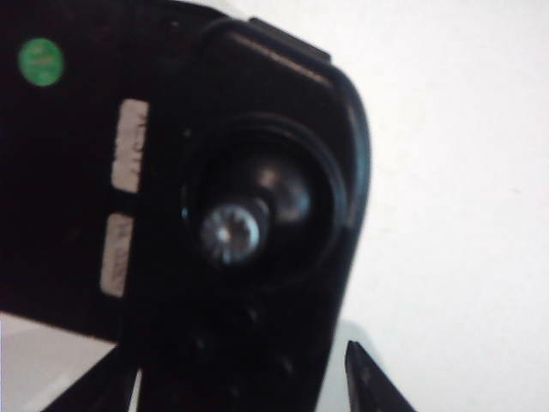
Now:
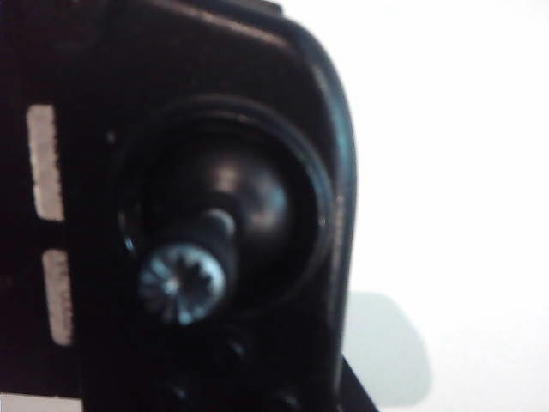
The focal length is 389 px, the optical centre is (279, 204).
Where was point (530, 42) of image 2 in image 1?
out of view
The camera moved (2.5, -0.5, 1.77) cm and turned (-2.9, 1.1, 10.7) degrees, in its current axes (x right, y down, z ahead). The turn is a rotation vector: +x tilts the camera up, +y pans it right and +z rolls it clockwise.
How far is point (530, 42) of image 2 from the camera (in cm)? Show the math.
In image 1: out of view, so can't triangulate
Estimated depth ≈ 8.8 cm
